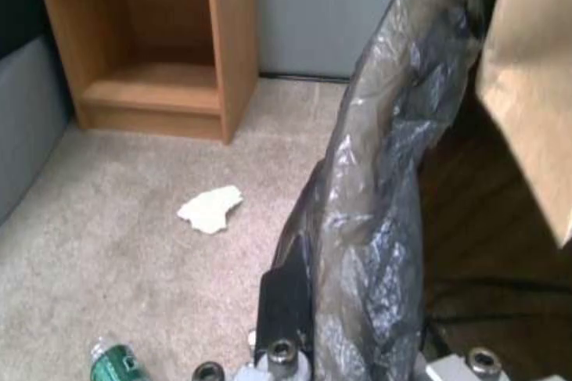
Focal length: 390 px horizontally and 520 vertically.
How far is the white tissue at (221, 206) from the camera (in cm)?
74.6
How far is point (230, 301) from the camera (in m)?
0.622
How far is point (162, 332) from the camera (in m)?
0.584
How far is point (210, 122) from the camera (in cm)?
93.1
